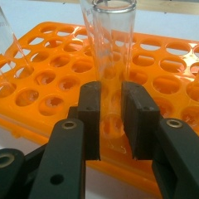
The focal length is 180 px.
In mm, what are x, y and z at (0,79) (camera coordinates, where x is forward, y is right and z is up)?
(131, -73, 15)

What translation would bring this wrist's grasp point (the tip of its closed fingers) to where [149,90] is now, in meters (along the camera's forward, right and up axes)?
(0.010, 0.026, 0.013)

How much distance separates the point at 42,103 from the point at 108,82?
0.06 metres

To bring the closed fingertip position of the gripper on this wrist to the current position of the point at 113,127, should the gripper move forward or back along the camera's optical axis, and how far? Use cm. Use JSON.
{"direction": "back", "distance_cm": 1.7}

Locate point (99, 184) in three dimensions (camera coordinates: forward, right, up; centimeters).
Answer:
(13.3, 0.0, -6.3)

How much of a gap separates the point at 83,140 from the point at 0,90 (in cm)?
10.2

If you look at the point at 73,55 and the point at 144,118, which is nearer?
the point at 144,118

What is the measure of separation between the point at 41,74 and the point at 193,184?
13.1 cm

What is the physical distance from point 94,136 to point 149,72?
0.08m

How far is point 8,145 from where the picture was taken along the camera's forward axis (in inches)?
6.37

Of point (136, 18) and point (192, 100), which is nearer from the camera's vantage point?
point (192, 100)

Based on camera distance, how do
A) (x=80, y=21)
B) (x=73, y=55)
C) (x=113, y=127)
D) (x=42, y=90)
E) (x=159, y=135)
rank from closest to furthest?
(x=159, y=135)
(x=113, y=127)
(x=42, y=90)
(x=73, y=55)
(x=80, y=21)

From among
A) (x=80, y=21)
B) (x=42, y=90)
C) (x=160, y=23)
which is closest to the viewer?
(x=42, y=90)

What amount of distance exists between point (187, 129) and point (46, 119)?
0.270 feet

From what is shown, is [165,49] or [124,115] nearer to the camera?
[124,115]

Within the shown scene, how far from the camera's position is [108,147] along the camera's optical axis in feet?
0.29

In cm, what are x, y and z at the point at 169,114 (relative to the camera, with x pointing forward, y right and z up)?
(11.4, 4.4, -0.9)

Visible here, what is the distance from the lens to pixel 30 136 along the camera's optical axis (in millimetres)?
142

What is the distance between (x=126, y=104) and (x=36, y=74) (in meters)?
0.09

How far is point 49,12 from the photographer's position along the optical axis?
342mm

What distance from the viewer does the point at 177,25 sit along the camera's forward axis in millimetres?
268

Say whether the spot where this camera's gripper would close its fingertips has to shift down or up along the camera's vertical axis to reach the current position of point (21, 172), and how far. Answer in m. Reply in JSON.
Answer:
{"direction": "down", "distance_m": 0.017}

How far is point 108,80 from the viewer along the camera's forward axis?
0.08 meters

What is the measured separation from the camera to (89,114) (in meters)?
0.08

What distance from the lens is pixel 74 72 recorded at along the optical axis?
0.14 m

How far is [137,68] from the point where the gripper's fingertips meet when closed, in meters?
0.05

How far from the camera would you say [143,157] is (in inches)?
3.24
